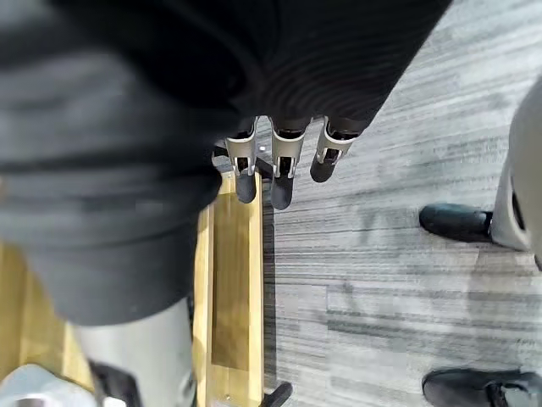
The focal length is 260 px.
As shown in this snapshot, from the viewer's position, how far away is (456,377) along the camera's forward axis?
1.503ft

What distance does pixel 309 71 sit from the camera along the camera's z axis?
6.1 centimetres

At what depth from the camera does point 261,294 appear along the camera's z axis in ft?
1.965

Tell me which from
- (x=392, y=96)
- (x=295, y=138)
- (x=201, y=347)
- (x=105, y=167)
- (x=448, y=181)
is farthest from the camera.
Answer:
(x=392, y=96)

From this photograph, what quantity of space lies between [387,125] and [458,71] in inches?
6.37

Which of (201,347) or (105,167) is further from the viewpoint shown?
(201,347)

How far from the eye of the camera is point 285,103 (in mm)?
72

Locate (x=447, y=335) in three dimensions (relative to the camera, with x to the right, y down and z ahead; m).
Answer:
(0.351, 0.229, 0.483)

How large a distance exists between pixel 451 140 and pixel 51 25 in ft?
2.103

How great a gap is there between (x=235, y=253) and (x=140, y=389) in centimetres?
56.7

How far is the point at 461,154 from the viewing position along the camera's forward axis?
50.0 centimetres

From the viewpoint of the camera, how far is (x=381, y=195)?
0.569 metres

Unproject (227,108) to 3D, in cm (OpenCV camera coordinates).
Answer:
(-0.8, -2.3, 5.4)

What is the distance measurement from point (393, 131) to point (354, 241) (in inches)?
10.23

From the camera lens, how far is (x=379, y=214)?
1.862 ft

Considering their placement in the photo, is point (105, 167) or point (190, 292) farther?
point (190, 292)

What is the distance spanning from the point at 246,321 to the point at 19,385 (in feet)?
1.273

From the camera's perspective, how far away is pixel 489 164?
18.76 inches

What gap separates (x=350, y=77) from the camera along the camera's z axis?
63mm

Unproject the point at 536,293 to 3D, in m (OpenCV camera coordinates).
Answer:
(0.467, 0.134, 0.425)

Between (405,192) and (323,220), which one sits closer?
(405,192)

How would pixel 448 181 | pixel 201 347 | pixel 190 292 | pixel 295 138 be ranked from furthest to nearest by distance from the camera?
pixel 448 181, pixel 201 347, pixel 295 138, pixel 190 292

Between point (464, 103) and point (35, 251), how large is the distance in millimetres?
679
